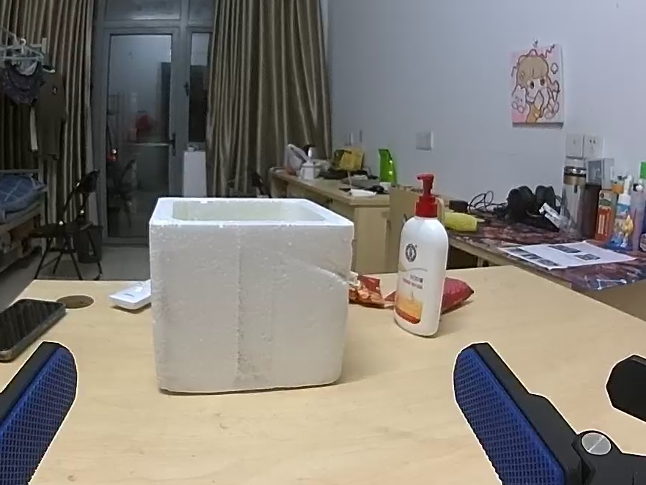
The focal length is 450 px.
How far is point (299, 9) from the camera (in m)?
3.779
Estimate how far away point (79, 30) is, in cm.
346.3
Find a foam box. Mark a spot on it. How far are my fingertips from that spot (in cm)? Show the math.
Where the fingertips would meet: pixel (262, 331), depth ~ 13.1 cm
Foam box: pixel (250, 294), depth ~ 38.5 cm
Forward = object depth - fingertip depth = 38.5 - 13.1 = 25.4 cm
Right of the fingertips ~ -1.1 cm
Down from the fingertips ~ 3.4 cm
Distance = sqrt(forward**2 + right**2 + down**2) = sqrt(25.4**2 + (-1.1)**2 + 3.4**2) = 25.7 cm
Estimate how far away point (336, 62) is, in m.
3.736
